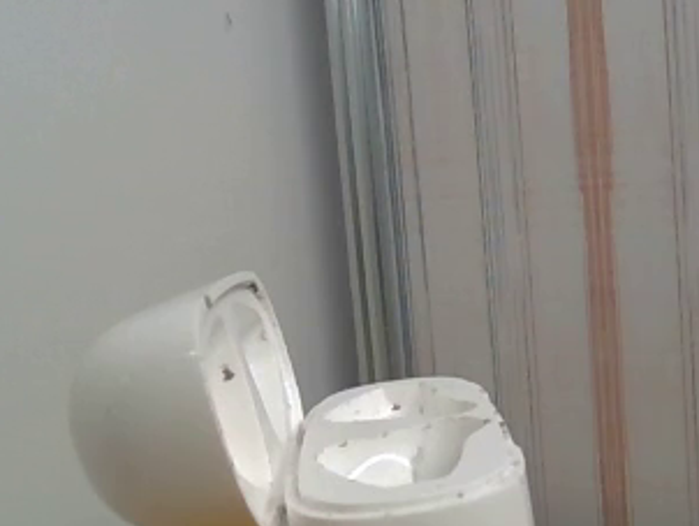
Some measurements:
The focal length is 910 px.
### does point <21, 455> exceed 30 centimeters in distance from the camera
Yes

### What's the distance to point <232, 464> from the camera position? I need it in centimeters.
About 7.5 centimeters

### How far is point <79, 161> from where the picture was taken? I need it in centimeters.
About 76.4 centimeters

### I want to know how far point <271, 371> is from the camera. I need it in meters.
About 0.090 meters

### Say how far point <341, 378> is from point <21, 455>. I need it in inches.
About 15.3 inches

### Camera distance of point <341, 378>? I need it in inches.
About 40.4 inches

